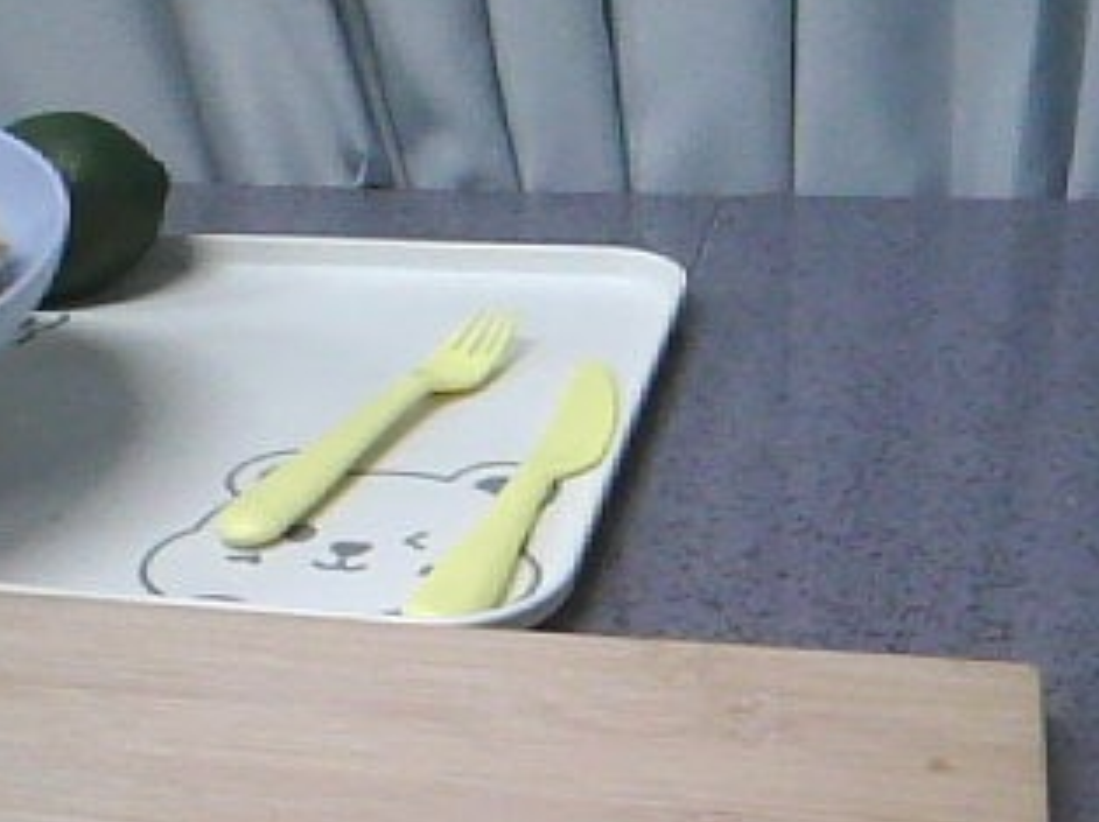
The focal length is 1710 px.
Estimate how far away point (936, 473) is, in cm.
51.5
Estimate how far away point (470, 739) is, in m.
0.390
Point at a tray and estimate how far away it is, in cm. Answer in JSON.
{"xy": [75, 470], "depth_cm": 54.1}
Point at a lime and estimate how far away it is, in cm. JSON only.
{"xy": [113, 176], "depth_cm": 63.9}
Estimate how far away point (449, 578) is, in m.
0.464
